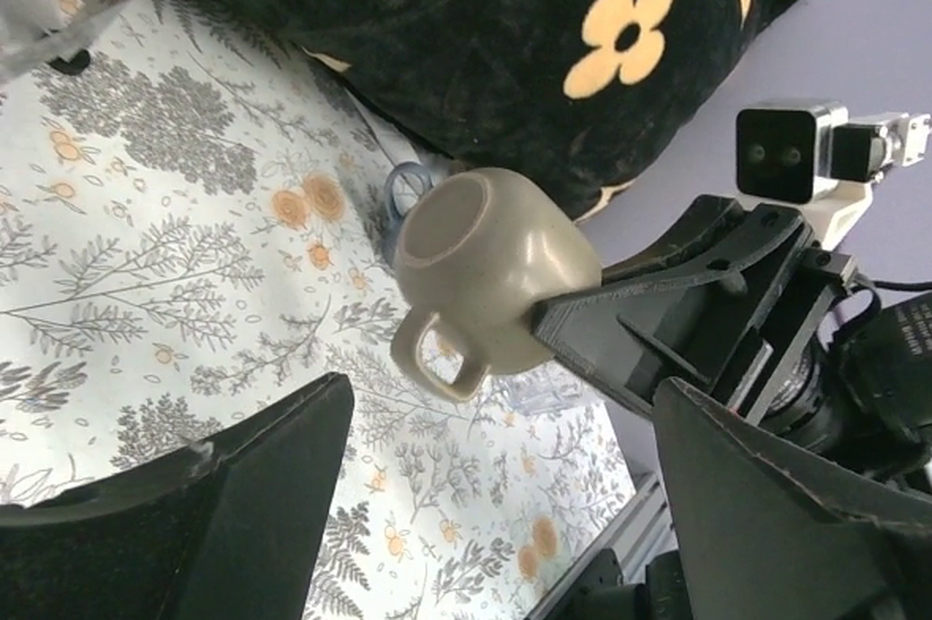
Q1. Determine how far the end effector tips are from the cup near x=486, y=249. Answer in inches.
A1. 2.5

